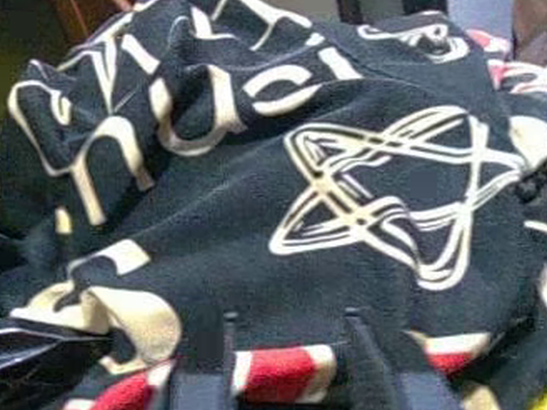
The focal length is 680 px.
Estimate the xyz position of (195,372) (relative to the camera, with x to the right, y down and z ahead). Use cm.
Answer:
(-1.0, 2.1, 8.4)

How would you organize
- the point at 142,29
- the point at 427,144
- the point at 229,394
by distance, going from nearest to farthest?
the point at 229,394
the point at 427,144
the point at 142,29

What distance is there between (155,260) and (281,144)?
1.68 inches

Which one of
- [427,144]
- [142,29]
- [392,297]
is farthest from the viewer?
[142,29]

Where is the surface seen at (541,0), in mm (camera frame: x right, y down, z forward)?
(475, -363, 1273)

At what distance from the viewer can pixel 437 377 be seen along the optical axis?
0.087 meters

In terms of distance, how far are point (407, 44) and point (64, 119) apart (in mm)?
100

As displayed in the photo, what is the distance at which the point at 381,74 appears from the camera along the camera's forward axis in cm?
18.1

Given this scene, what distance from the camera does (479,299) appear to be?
0.483 feet

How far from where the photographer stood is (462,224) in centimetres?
15.7

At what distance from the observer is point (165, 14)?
20.4 centimetres

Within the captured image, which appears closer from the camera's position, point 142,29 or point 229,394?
point 229,394

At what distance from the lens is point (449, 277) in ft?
0.487

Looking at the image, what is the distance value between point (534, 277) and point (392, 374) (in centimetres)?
8.3

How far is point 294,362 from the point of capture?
0.134 metres

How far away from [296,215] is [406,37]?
0.075 meters

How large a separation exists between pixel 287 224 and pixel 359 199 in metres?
0.018

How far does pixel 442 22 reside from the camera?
222mm

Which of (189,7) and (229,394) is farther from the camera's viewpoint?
(189,7)

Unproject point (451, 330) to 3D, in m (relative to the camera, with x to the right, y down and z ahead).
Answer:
(0.036, 0.026, 0.142)

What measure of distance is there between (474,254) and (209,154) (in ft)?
0.230

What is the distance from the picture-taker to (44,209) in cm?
19.3

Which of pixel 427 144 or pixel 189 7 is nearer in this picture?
pixel 427 144
